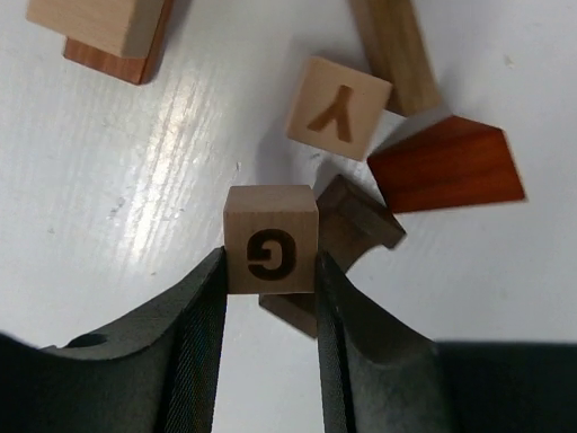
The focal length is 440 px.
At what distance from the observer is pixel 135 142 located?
184 millimetres

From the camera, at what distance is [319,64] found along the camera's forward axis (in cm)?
14.8

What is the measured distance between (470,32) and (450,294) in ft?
0.388

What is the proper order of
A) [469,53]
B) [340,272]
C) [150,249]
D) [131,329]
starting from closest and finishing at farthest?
[131,329] < [340,272] < [469,53] < [150,249]

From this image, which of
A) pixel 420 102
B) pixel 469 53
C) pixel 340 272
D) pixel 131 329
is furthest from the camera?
pixel 469 53

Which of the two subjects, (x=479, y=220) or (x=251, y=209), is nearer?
(x=251, y=209)

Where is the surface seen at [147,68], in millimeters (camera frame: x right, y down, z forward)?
(-53, -56, 164)

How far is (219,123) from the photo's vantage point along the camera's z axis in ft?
0.598

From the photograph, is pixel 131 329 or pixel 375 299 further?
pixel 375 299

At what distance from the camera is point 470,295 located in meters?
0.213

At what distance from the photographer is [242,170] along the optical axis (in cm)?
18.9

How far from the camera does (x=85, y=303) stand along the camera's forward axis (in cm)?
20.8

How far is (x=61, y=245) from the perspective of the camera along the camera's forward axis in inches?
7.80

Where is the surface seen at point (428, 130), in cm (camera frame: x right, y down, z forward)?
(5.7, -3.5, 17.9)

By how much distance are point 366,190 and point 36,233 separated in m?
0.148

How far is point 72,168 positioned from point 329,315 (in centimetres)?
14.0

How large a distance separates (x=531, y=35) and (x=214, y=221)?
0.153m

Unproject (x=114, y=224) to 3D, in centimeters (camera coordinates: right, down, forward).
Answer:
(-7.7, 0.4, 19.6)

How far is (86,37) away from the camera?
130 mm

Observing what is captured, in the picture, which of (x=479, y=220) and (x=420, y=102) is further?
(x=479, y=220)

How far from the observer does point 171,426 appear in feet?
0.263

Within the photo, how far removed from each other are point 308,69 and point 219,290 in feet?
0.260

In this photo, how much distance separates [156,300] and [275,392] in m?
0.150
